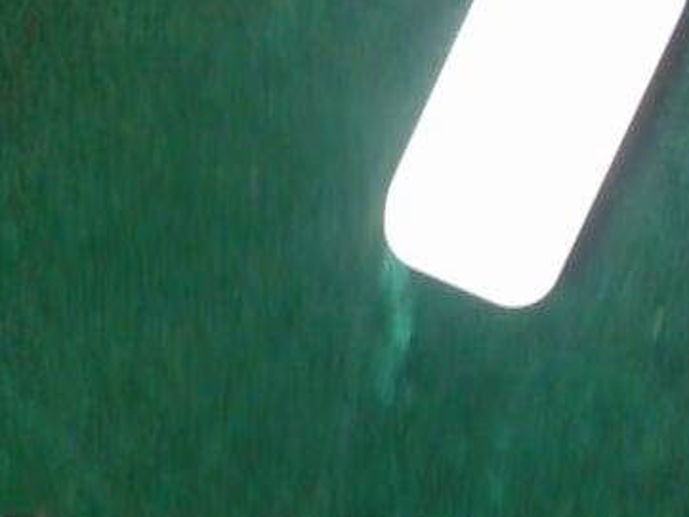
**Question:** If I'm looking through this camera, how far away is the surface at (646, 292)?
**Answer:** 0.398 m

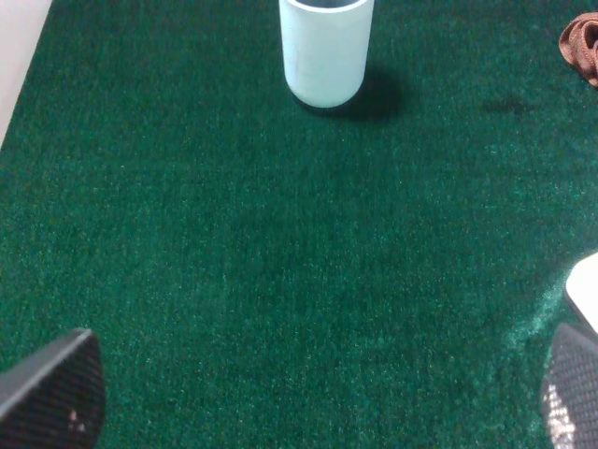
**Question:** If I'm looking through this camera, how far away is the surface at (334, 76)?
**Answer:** 0.455 m

